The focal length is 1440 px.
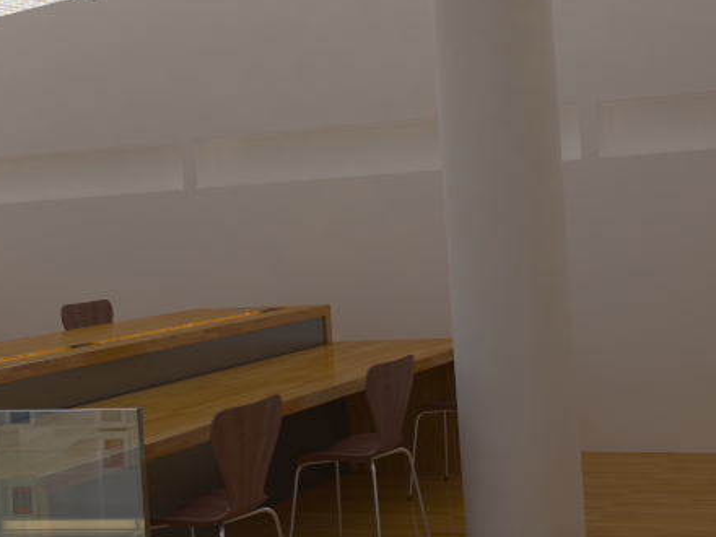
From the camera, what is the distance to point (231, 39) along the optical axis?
7.51 metres

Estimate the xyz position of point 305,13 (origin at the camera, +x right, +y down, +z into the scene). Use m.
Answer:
(-0.27, -1.29, 7.31)

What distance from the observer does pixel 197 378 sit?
18.5 ft

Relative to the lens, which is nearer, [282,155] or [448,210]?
[448,210]

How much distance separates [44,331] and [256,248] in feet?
4.74

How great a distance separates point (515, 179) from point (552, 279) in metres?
0.37

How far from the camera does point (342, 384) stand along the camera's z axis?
514 centimetres

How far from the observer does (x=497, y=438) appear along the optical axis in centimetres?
497

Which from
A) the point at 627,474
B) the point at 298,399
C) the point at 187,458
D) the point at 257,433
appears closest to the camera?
the point at 257,433

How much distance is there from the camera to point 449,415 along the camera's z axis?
257 inches

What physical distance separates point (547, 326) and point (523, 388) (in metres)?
0.23

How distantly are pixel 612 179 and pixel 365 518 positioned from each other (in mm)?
2050

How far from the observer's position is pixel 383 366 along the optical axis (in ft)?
16.0

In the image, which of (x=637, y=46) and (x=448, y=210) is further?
(x=637, y=46)

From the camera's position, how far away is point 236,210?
24.8ft

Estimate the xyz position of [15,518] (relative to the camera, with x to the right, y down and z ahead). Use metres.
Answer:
(-0.84, 0.61, 3.61)

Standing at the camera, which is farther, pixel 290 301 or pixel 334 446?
pixel 290 301

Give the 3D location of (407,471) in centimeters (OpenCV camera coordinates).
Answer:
(23, 93, 665)

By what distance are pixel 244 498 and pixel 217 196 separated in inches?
145

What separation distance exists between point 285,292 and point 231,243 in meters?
0.40

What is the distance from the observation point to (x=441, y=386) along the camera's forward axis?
655 cm

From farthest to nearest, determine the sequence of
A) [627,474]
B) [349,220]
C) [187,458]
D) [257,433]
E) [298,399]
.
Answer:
[349,220] > [627,474] > [187,458] > [298,399] > [257,433]

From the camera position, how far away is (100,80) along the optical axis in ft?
25.9
